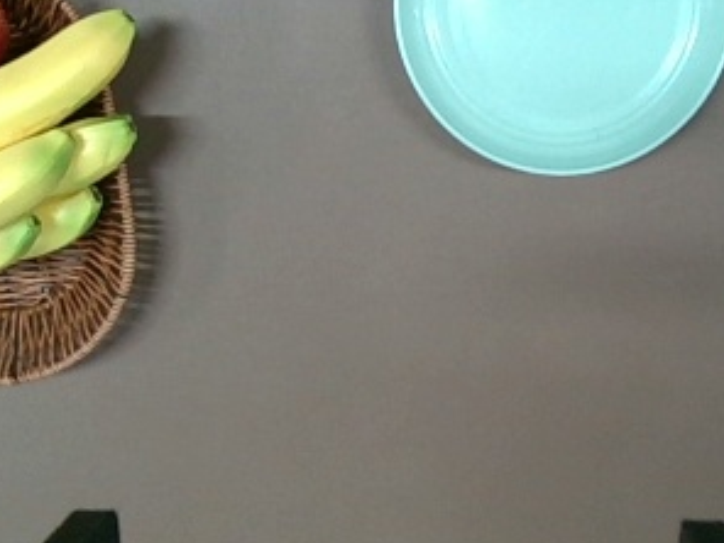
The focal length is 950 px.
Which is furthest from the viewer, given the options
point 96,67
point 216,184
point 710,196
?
point 216,184

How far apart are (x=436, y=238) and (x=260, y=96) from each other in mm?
141

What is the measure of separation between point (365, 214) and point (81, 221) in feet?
0.558

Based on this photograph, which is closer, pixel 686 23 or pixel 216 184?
pixel 686 23

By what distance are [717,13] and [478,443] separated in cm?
31.8

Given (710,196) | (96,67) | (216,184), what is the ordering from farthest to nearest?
(216,184) > (710,196) > (96,67)

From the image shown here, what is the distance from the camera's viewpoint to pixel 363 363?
637 mm

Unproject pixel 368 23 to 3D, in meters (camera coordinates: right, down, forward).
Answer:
(0.004, -0.151, 0.571)

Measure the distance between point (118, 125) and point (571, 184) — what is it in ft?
0.893

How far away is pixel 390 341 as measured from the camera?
629 millimetres

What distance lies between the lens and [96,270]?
623mm

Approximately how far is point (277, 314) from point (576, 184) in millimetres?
212

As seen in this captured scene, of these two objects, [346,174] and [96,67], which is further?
[346,174]

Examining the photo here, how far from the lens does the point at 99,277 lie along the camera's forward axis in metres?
0.622

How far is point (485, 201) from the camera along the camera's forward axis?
594 mm

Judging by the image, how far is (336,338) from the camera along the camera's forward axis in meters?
0.634

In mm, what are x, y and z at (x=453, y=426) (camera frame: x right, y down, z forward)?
(63, 104, 642)

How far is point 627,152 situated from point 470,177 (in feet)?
0.322

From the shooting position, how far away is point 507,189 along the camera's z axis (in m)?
0.590

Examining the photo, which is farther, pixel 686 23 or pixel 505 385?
pixel 505 385

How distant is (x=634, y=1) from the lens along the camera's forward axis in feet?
1.770

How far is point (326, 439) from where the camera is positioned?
0.656 m

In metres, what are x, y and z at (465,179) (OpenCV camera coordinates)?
(0.066, -0.058, 0.592)
